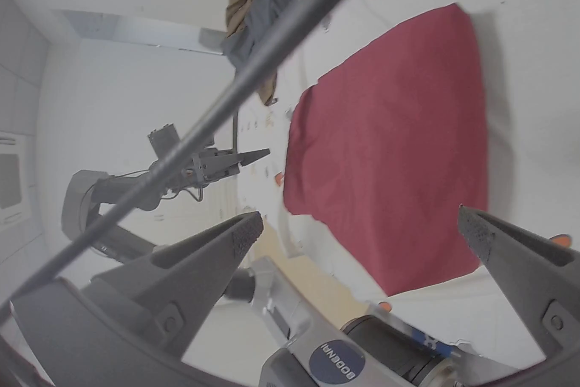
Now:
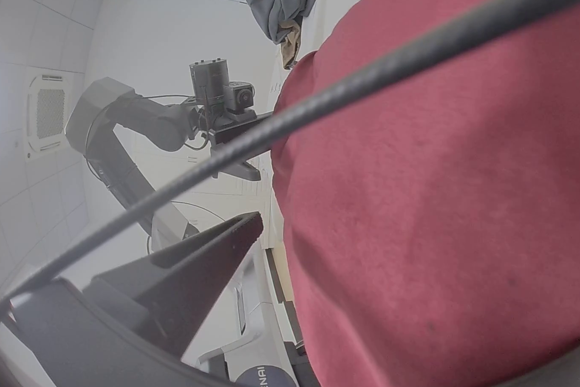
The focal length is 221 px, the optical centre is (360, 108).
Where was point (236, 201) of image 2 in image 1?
hidden
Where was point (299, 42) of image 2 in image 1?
[276, 83]
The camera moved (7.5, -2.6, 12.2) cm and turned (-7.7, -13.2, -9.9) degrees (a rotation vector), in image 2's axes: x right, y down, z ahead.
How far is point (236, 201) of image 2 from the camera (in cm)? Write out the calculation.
In image 1: hidden, so can't triangulate
Estimated depth: about 248.0 cm
